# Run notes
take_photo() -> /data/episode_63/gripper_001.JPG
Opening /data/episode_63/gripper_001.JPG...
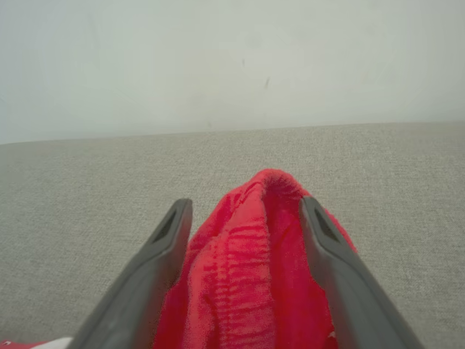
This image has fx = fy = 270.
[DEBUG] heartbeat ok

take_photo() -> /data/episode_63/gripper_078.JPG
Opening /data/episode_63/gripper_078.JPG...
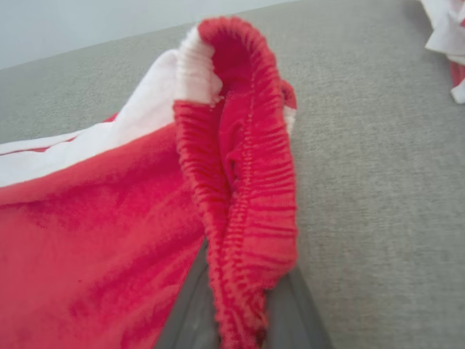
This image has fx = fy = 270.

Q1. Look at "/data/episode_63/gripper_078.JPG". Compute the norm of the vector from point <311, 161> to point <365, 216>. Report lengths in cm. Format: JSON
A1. {"estimate_cm": 4.2}

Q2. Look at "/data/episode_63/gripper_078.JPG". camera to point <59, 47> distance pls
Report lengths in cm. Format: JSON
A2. {"estimate_cm": 54.5}

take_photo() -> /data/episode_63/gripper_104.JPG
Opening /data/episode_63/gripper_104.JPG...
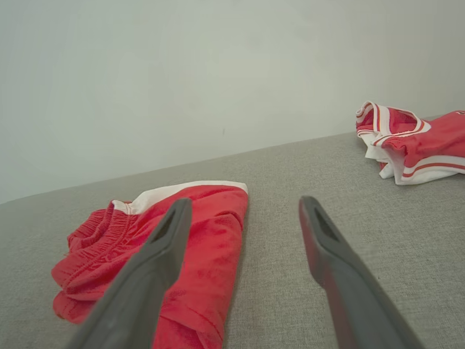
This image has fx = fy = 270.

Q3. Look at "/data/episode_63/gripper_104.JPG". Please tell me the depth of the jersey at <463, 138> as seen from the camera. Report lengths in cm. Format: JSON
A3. {"estimate_cm": 25.4}

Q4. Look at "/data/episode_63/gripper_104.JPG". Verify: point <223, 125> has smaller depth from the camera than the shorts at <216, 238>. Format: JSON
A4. {"estimate": false}

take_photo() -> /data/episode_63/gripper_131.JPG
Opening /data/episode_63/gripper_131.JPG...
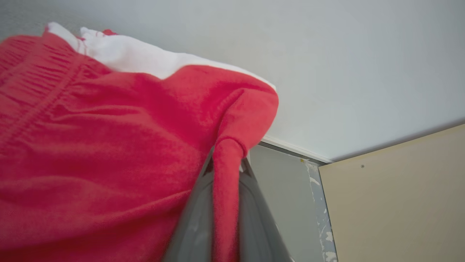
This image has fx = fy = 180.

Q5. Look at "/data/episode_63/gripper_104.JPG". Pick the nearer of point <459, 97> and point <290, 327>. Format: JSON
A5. {"estimate": "point <290, 327>"}

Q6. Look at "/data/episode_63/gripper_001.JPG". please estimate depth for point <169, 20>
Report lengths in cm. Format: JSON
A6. {"estimate_cm": 45.4}

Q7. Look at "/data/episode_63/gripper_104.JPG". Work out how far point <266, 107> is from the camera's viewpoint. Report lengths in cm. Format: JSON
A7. {"estimate_cm": 64.8}

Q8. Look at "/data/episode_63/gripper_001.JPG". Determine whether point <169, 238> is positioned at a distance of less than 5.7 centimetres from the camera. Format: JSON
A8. {"estimate": false}

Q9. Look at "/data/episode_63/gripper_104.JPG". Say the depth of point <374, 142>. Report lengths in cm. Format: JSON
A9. {"estimate_cm": 30.2}

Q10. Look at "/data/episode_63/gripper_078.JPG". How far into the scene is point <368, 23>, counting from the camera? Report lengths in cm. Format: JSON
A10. {"estimate_cm": 22.1}

